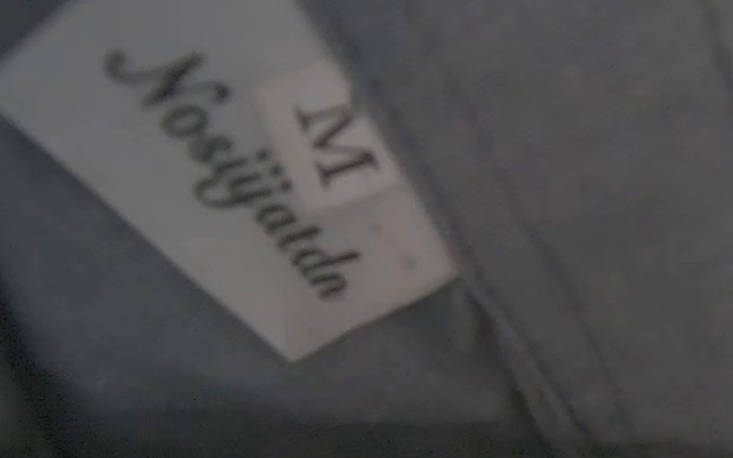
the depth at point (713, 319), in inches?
2.4 in.
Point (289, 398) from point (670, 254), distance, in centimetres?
4.8 cm.
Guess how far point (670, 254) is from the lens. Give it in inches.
2.3 in.
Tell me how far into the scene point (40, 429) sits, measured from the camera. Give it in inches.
3.2 in.
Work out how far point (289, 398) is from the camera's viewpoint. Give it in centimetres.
7.5 cm.
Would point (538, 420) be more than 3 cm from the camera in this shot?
Yep.
